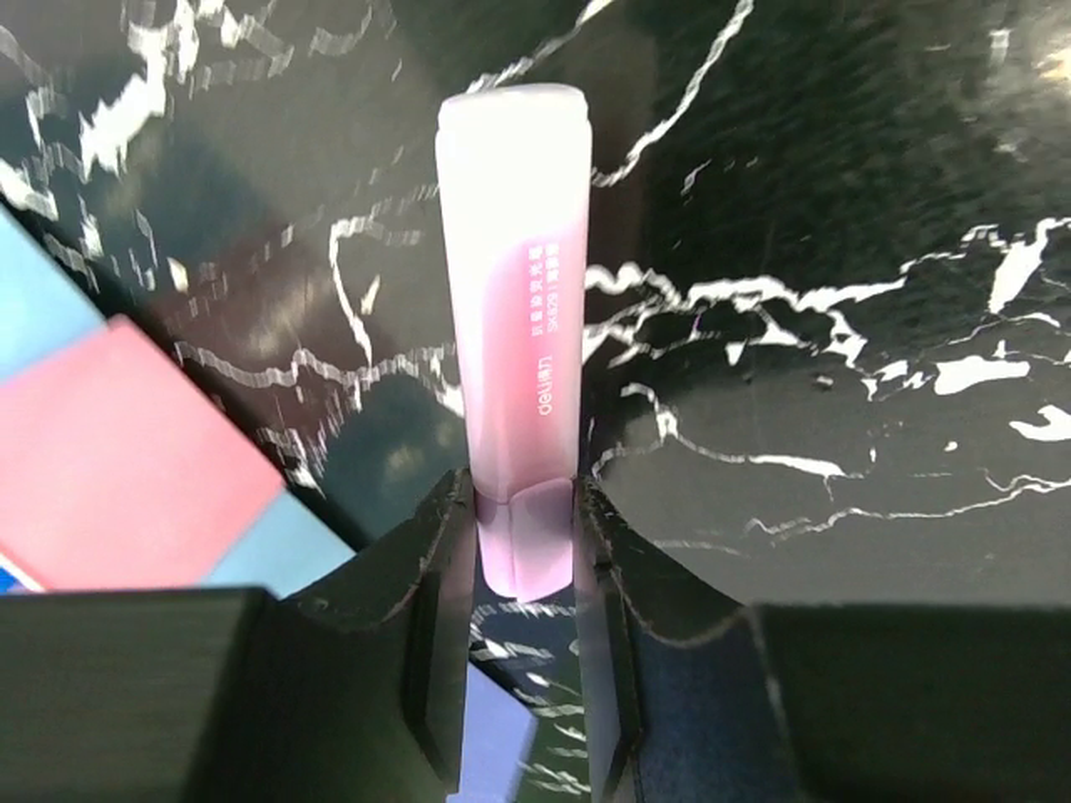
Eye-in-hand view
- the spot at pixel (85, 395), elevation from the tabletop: 0.029 m
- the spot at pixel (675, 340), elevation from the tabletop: 0.000 m
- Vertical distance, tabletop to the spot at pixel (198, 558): 0.043 m
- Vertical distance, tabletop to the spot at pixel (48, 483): 0.053 m
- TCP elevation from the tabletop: 0.022 m
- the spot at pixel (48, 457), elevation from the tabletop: 0.049 m
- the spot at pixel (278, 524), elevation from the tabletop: 0.016 m
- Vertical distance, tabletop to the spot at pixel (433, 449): 0.000 m
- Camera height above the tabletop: 0.116 m
